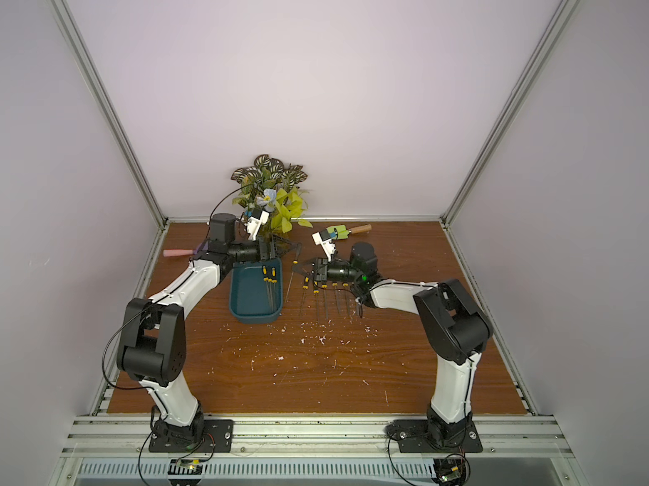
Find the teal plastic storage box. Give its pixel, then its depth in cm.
(253, 301), 99.8 cm
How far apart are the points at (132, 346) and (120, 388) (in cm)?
6.3
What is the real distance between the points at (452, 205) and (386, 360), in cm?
70.0
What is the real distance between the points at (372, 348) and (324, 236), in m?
0.369
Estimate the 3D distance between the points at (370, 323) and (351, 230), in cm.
38.6
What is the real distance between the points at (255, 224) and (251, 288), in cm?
29.6
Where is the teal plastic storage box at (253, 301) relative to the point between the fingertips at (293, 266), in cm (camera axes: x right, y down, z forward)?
-12.8, 12.6, 14.1
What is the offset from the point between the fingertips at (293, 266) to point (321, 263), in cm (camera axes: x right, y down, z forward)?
7.7, -1.0, -3.0
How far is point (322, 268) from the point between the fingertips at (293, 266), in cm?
9.6
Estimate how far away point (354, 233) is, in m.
1.181
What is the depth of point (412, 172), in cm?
110.1
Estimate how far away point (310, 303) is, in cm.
99.6
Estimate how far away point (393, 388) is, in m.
0.827
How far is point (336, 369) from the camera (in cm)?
85.8
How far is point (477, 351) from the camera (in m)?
0.554
